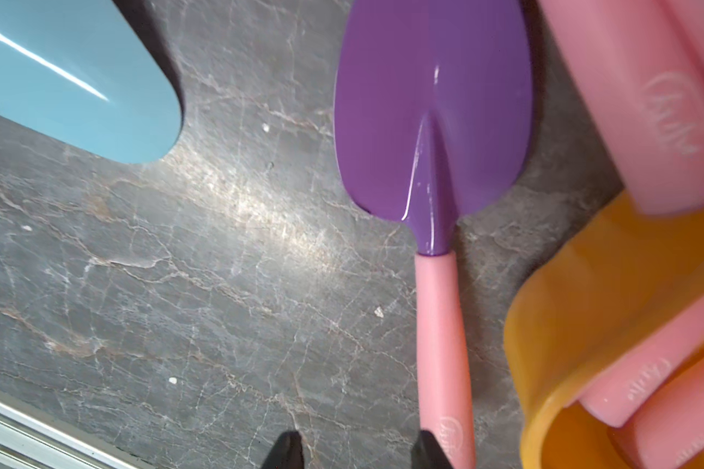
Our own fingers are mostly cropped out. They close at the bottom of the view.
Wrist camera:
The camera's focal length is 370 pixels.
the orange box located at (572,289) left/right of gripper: Right.
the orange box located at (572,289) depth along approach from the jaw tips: 4.9 cm.
